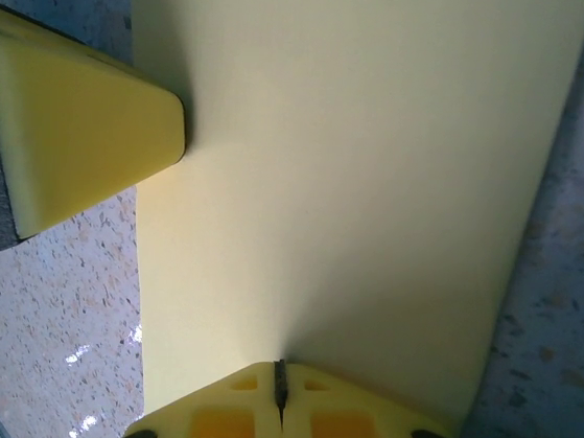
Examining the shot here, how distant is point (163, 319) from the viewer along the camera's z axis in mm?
119

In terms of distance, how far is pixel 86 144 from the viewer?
76mm

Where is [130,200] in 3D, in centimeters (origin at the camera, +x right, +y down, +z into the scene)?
(-4.7, -0.5, 11.7)

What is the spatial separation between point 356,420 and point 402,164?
0.042 m

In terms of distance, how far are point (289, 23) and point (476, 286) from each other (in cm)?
5.3

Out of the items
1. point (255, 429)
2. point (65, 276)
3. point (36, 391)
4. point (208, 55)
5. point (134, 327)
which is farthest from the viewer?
point (36, 391)

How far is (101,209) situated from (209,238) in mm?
53

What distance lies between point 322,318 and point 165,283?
2.11 inches

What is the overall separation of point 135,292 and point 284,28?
0.092 metres

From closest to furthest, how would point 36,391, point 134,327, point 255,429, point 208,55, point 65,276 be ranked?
point 255,429, point 208,55, point 134,327, point 65,276, point 36,391

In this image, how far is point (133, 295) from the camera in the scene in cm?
12.8

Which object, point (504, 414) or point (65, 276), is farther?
point (65, 276)

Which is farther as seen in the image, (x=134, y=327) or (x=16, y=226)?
(x=134, y=327)

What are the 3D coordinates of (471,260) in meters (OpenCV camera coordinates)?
(0.027, 0.006, 0.062)

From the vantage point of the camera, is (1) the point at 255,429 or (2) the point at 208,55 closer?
(1) the point at 255,429

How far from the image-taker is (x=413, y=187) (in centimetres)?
6.4

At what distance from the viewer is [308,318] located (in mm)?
82

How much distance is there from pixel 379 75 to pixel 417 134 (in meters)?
0.011

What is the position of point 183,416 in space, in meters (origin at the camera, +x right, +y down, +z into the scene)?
(-0.018, 0.032, 0.064)

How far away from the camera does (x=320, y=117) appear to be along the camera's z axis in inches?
2.81

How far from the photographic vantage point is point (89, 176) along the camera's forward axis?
78 millimetres

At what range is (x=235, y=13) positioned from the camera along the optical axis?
8.0 cm

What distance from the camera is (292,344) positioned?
8.7cm
